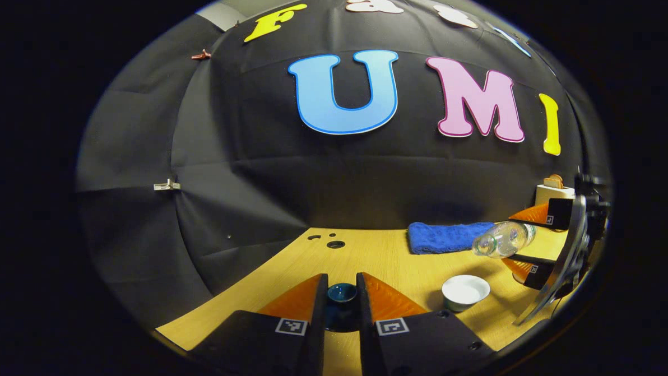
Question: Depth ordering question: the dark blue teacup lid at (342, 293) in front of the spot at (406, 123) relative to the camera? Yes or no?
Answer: yes

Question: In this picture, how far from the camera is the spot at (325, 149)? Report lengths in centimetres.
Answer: 49.8 centimetres

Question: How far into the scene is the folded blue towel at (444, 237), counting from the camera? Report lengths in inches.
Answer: 16.8 inches

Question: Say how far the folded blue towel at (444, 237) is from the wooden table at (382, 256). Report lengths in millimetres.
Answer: 198 millimetres

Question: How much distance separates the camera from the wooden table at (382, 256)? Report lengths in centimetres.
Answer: 41.5 centimetres

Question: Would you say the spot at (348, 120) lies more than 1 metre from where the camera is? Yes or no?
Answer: no

